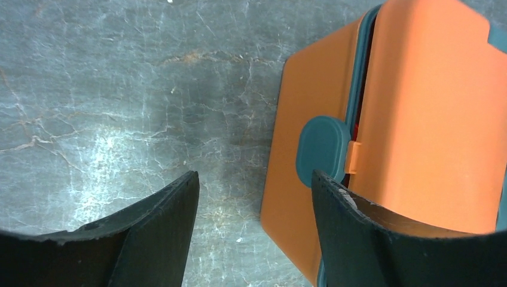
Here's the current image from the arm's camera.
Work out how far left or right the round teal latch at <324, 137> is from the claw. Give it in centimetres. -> 4.6 right
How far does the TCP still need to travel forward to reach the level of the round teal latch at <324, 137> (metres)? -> 0.029
